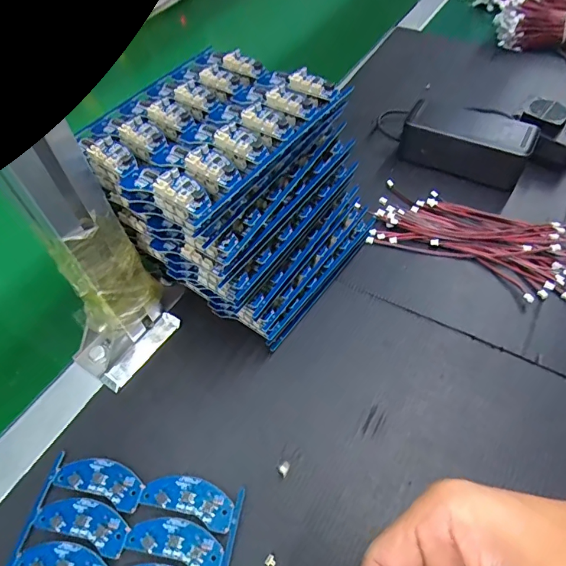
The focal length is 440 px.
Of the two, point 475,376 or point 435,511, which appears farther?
point 475,376

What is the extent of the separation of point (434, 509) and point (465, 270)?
26.8 cm

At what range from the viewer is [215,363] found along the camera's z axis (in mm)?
362

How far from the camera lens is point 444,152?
1.503ft

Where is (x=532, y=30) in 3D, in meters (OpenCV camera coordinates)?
(0.338, -0.343, 0.591)

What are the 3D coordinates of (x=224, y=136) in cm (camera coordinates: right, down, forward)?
(-3.6, -9.1, 27.0)

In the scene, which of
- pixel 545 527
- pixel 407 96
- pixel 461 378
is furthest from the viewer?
pixel 407 96

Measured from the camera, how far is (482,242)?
413 mm

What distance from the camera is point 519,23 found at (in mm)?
586

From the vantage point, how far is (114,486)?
301 mm

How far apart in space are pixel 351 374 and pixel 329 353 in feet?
0.081

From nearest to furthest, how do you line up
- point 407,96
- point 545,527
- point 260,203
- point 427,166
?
point 545,527
point 260,203
point 427,166
point 407,96

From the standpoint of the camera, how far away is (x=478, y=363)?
348 mm

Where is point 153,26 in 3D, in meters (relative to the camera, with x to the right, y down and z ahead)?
(-0.260, -0.516, 0.876)

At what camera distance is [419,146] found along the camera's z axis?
46.9cm

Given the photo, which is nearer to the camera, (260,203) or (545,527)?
(545,527)

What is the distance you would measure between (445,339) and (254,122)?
0.230 metres

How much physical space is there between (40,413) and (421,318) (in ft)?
1.052

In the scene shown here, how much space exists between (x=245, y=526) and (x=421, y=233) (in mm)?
297

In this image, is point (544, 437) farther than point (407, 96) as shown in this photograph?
No

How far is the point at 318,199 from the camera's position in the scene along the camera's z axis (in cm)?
34.5

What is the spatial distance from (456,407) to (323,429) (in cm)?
10.3

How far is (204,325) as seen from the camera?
378mm
